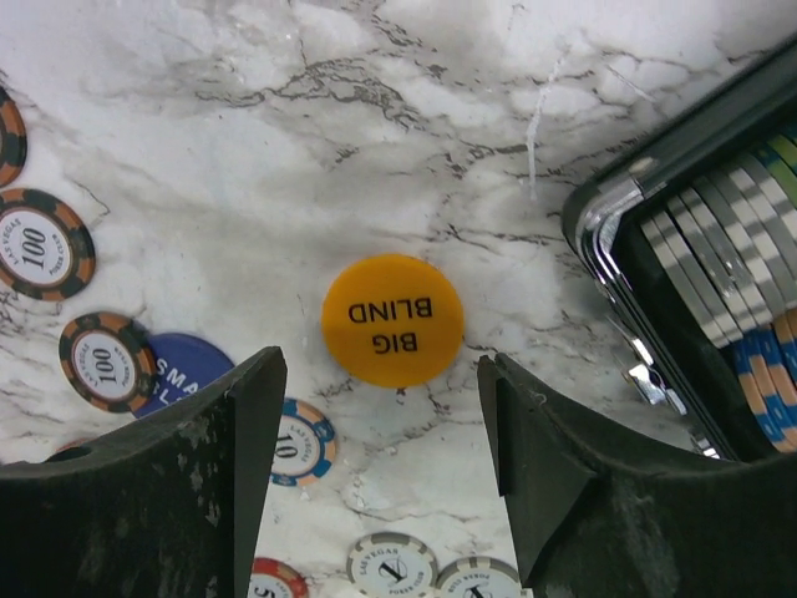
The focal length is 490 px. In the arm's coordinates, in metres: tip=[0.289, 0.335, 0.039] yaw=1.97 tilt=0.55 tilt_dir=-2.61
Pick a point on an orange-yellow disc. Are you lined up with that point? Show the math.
Orange-yellow disc: at (391, 318)
Where the gripper would land: (390, 338)
Offset right in the picture ~ 0.001 m
Offset up in the picture ~ 0.007 m
Picture right, in the arm's axes = (cos(yaw), sin(yaw)) = (cos(1.97), sin(1.97)) = (-0.389, 0.921)
Picture up, in the arm's axes = (-sin(yaw), cos(yaw)) = (-0.921, -0.389)
Move = offset right * picture right + offset up * picture up = 0.001 * (-0.389, 0.921) + 0.007 * (-0.921, -0.389) = (-0.007, -0.002) m
Target = tip + move = (0.289, 0.335) + (-0.007, -0.002) = (0.282, 0.333) m
Length of the move = sqrt((-0.007)**2 + (-0.002)**2) = 0.007 m
Lined up (within 0.02 m)? 0.007 < 0.02, so yes
